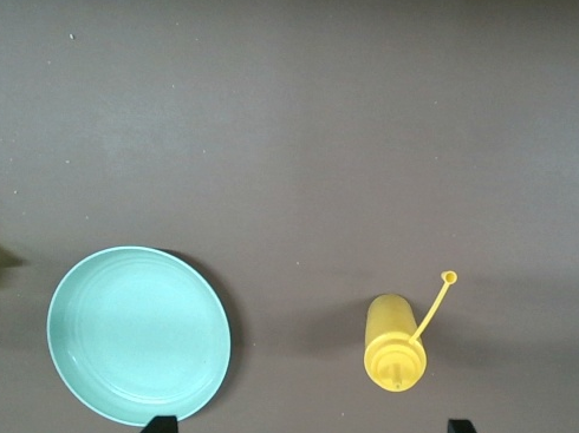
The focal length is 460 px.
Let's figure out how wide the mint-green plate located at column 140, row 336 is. It measures about 19.8 cm.
